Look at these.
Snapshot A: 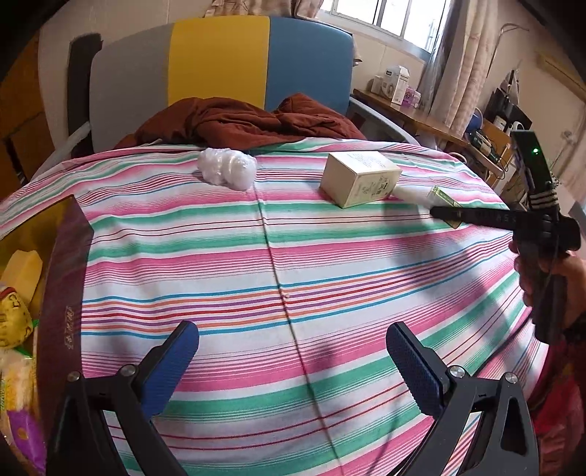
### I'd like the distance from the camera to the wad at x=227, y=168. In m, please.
0.231

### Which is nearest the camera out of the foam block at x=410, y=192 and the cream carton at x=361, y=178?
cream carton

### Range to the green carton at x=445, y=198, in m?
0.287

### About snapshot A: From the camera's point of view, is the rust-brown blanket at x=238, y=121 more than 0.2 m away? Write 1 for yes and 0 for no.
1

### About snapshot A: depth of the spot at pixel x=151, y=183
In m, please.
0.237

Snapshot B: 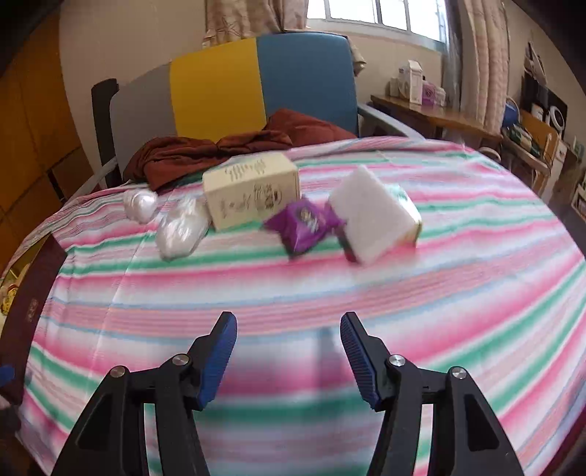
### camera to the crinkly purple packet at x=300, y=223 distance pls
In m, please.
0.191

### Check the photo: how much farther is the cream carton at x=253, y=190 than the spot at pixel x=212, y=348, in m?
0.132

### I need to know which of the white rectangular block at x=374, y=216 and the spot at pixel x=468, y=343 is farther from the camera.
white rectangular block at x=374, y=216

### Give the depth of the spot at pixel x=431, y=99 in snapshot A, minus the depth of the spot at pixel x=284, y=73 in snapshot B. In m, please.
0.372

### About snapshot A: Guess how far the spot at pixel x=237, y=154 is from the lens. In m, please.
0.231

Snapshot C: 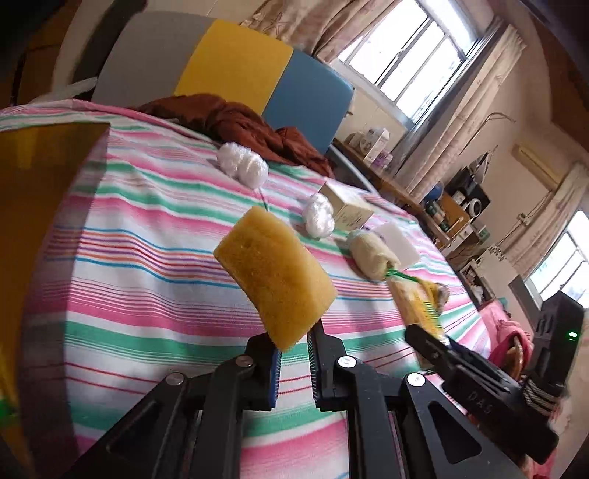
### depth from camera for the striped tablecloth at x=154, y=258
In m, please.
0.141

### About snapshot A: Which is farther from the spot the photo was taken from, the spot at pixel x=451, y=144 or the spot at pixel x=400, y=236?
spot at pixel x=451, y=144

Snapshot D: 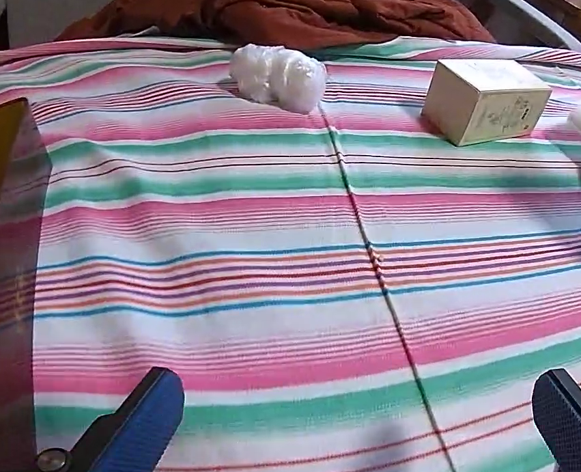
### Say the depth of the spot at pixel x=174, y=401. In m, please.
0.109

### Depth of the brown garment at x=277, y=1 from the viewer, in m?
0.351

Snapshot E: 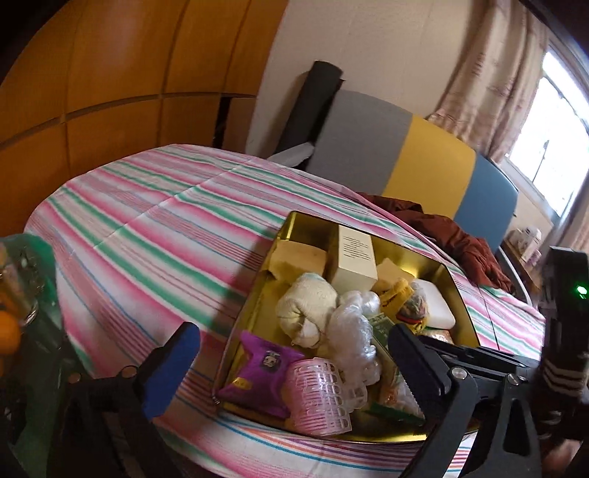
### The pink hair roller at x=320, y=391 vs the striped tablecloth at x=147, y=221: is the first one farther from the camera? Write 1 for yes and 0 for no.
0

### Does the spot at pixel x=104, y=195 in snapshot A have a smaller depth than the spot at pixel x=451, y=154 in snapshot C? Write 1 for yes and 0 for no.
1

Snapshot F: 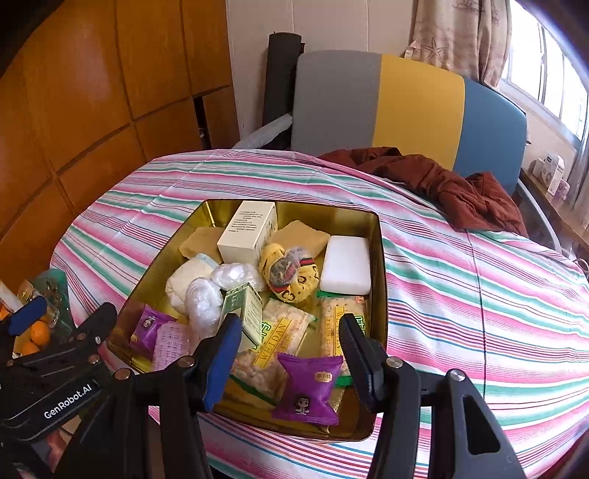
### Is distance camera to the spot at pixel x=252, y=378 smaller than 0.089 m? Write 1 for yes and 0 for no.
0

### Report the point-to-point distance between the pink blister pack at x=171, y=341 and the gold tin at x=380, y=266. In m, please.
0.238

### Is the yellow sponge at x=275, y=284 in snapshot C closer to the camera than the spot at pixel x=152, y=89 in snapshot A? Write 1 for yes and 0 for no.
1

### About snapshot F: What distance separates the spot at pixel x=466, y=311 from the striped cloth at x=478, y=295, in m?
0.049

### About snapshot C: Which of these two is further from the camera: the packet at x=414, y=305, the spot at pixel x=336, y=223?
spot at pixel x=336, y=223

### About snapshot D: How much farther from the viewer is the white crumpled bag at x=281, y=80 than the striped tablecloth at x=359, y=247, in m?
0.073

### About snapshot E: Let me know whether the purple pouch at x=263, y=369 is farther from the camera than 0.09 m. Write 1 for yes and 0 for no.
1

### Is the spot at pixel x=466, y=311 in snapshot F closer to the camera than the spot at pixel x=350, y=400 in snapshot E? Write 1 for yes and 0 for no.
0

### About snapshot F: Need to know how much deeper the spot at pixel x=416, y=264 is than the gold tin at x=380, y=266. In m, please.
0.052

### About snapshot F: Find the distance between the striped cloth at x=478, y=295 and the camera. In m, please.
0.248

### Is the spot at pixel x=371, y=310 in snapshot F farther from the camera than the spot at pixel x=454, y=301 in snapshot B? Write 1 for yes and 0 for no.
1

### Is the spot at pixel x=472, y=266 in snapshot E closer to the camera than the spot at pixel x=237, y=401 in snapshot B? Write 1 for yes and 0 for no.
0

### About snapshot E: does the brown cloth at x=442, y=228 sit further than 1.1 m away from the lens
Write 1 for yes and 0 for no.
0

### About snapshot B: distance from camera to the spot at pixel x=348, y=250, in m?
0.196

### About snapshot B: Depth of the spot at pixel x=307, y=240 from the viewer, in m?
0.189

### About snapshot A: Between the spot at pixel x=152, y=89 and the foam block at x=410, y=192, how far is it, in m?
0.908

